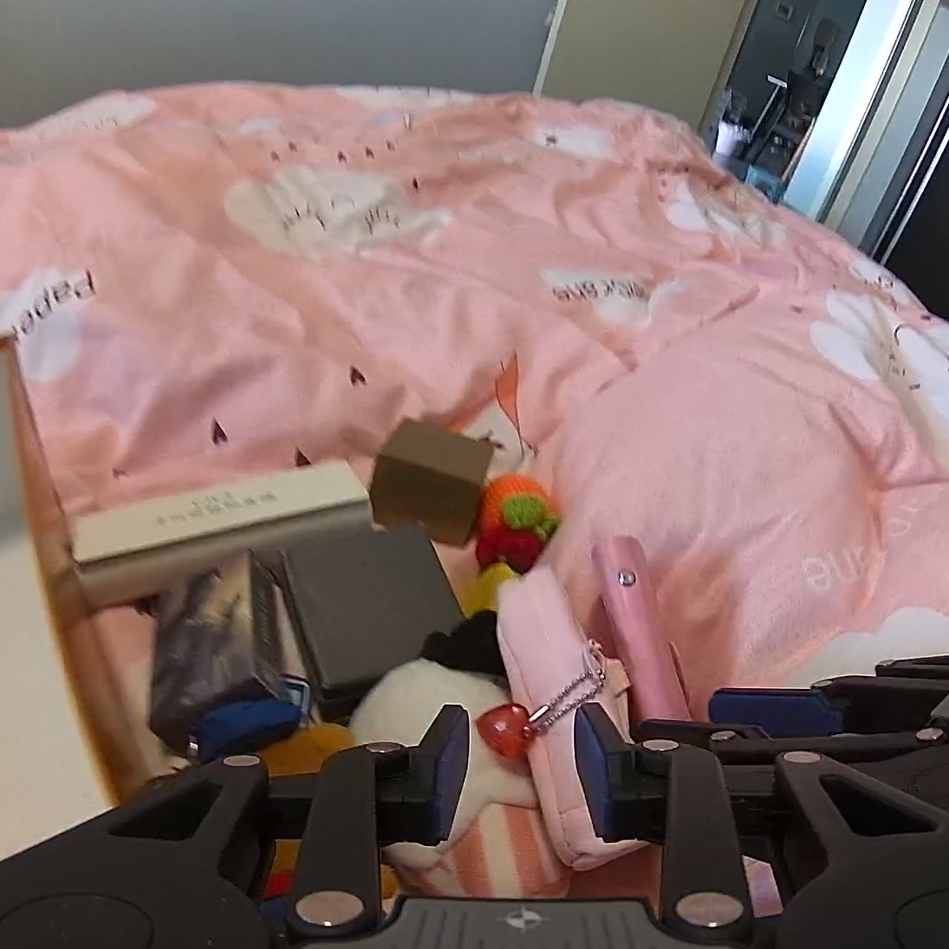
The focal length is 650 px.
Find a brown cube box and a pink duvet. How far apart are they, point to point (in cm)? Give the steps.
Brown cube box: pixel (430, 470), depth ≈ 32.5 cm
Pink duvet: pixel (227, 282), depth ≈ 39.0 cm
Gap across the image ≈ 22.0 cm
Depth gap = 39.0 − 32.5 = 6.5 cm
Total distance = √(gap across the image² + depth gap²) = √(22.0² + 6.5²) = 22.9 cm
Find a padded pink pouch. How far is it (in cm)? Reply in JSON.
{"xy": [541, 634], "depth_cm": 22.6}
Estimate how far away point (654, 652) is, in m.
0.232
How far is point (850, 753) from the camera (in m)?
0.135
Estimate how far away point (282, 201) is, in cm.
51.1
